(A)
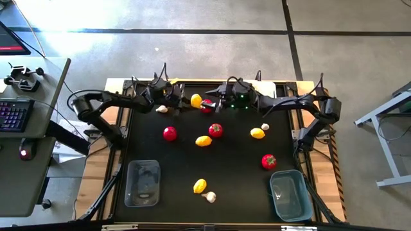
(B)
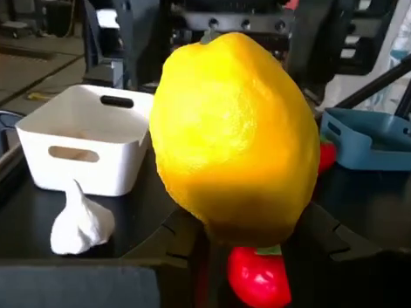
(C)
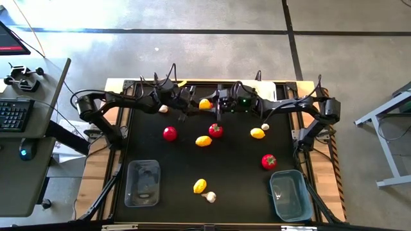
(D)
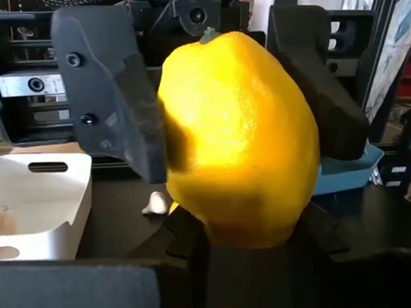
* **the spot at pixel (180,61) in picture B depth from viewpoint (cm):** 7.3
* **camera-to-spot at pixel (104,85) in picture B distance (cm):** 197.7
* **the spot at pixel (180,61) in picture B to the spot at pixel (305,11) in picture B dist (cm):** 9.9
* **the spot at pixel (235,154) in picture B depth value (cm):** 6.7
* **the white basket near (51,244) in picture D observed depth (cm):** 30.0
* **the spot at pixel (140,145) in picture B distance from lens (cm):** 37.5
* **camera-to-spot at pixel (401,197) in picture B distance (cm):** 46.4
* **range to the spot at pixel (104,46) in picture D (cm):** 10.3
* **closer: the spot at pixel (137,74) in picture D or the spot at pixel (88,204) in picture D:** spot at pixel (137,74) in picture D
